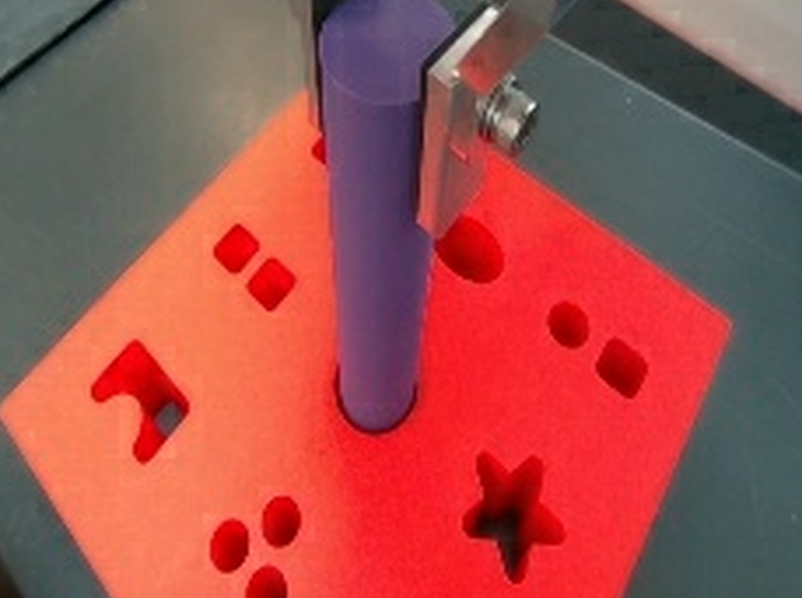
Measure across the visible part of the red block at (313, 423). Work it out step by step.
Actual size ≈ 24.6 cm
Edge pixels: (79, 325), (634, 557)
Apparent size = √((634 - 79)² + (557 - 325)²) = 602 px
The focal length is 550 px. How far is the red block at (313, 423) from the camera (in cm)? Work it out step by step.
Distance = focal length · actual size / apparent size = 550 · 24.6 / 602 = 22.5 cm
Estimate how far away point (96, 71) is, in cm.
40.6
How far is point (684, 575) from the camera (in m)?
0.243
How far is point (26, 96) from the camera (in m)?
0.398
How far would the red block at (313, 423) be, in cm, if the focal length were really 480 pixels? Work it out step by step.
Distance = focal length · actual size / apparent size = 480 · 24.6 / 602 = 19.6 cm
